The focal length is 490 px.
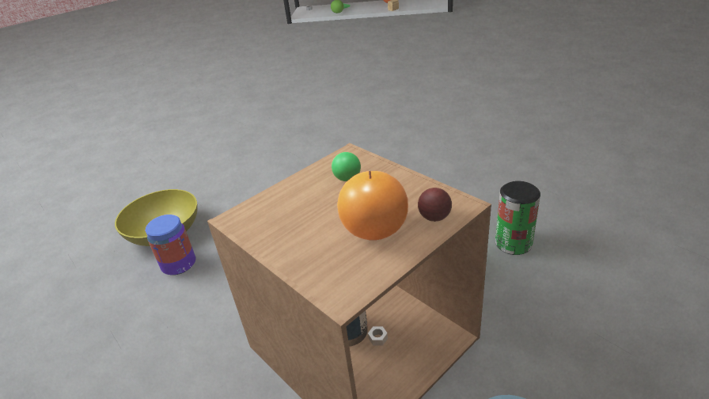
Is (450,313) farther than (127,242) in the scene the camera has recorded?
No

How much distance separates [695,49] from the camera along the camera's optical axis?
5.140ft

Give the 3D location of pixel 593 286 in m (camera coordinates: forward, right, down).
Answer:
(0.805, 0.395, 0.143)

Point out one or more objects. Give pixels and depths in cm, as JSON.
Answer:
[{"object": "can", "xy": [517, 217], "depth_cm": 82.8}, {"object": "ball", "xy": [434, 204], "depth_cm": 55.5}, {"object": "nut", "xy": [377, 332], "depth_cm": 75.5}, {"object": "bowl", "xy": [154, 208], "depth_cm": 107.0}]

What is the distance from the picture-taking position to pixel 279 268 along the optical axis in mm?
539

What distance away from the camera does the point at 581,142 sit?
3.842 feet

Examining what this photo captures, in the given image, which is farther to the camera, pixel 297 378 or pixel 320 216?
pixel 297 378

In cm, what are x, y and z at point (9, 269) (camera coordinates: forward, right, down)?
(98.3, -69.5, 14.1)

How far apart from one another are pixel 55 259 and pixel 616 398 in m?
1.027

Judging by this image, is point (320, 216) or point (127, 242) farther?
point (127, 242)

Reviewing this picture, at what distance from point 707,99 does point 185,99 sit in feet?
5.034

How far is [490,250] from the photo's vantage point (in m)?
0.897

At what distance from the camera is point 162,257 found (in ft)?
2.922

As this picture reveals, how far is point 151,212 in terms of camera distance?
1.066 m

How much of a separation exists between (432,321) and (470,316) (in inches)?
2.73

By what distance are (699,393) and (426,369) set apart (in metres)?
0.354

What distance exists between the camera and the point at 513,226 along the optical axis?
0.841 meters

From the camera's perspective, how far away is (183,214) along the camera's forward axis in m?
1.064
